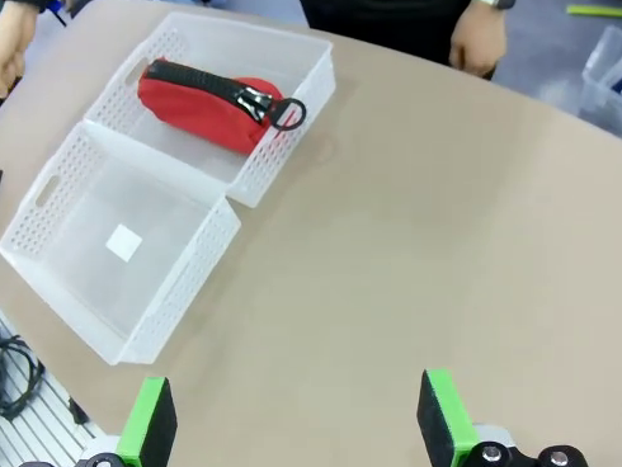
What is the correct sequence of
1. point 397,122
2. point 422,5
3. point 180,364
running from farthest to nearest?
point 422,5
point 397,122
point 180,364

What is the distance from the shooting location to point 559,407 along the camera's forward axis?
363 mm

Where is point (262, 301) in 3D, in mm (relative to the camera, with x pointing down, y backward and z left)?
(72, -484, 52)

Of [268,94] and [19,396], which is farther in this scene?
[19,396]

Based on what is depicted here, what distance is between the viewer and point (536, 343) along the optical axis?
0.39m

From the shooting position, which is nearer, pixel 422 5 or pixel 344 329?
pixel 344 329

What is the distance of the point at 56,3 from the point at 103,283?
1698mm

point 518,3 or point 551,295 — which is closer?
point 551,295

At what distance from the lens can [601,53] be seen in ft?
4.44

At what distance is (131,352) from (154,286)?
10.8cm

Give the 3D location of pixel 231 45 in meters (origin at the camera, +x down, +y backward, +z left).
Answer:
(-0.264, -0.602, 0.108)

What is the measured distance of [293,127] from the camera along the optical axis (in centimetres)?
46.9

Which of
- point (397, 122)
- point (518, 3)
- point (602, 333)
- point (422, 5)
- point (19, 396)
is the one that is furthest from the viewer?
point (518, 3)

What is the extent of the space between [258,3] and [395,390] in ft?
7.33

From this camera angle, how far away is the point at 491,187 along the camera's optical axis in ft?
1.53

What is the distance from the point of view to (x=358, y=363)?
0.43 meters

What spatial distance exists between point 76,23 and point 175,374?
81.0cm

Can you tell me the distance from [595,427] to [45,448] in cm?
78.6

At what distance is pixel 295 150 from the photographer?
0.55 m

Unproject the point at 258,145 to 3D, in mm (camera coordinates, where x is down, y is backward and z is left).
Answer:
(-92, -472, 54)

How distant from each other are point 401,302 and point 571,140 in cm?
27.2

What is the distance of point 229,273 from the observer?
507 mm

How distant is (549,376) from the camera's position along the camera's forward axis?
1.239 ft
